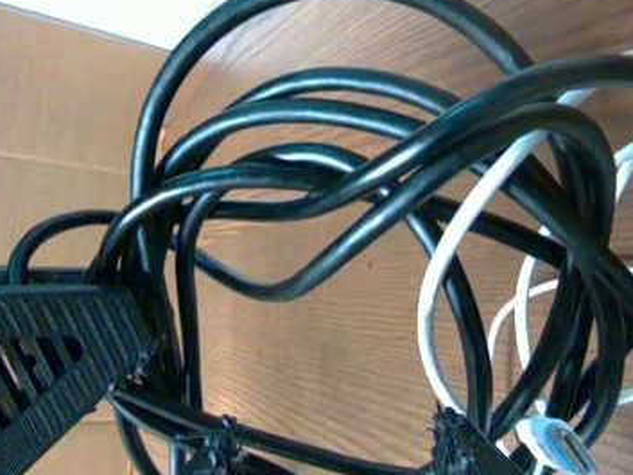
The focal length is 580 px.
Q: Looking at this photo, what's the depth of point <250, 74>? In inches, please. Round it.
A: 25 inches
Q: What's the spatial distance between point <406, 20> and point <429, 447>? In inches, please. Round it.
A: 10 inches
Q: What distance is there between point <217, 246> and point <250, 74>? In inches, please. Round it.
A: 7 inches
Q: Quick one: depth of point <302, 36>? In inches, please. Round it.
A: 21 inches
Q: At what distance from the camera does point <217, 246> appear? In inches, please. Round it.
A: 26 inches
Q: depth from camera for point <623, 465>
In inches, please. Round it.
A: 8 inches
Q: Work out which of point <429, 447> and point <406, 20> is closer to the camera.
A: Point <429, 447>
